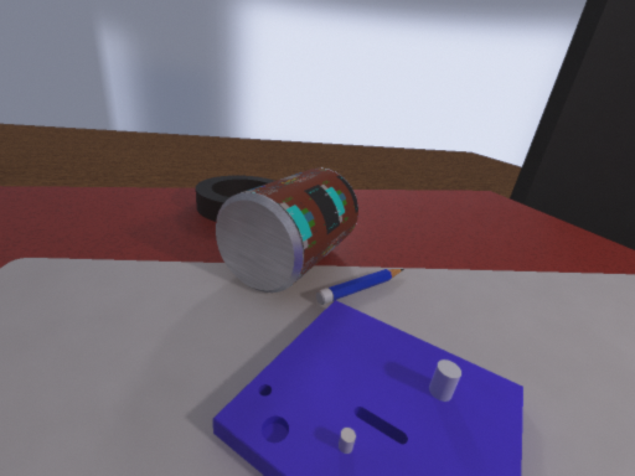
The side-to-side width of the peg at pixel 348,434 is 0.6 cm.
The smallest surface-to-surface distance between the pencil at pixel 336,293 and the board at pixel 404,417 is 0.6 cm.
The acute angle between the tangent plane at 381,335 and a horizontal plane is 0°.
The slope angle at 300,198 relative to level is 29°.
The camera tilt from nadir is 65°.
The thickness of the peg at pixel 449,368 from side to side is 1.1 cm.
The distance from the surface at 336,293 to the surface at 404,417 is 9.8 cm.
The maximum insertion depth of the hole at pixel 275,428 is 0.5 cm.
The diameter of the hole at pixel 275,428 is 1.1 cm.
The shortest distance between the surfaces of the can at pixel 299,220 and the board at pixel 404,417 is 2.7 cm.
